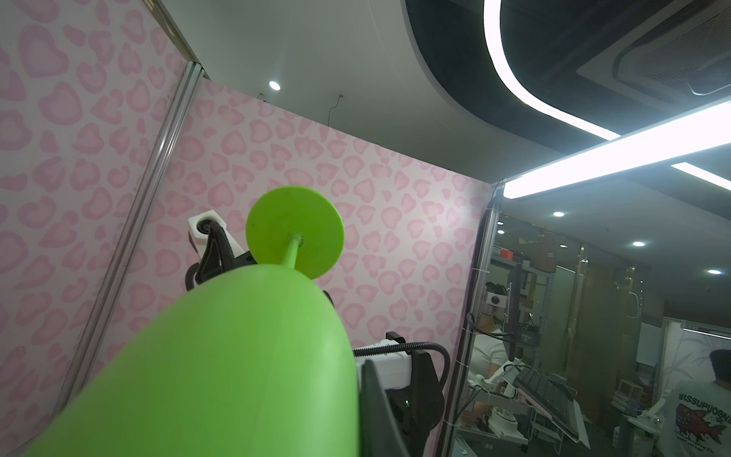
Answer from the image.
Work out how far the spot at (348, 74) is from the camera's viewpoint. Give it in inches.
88.3 in.
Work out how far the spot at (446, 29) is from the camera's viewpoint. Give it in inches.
80.8 in.
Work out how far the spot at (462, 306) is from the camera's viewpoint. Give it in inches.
33.1 in.
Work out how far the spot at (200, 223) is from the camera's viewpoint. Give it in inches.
11.7 in.
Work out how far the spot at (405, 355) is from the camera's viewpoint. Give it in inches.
15.5 in.
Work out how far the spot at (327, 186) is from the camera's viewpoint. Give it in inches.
32.3 in.
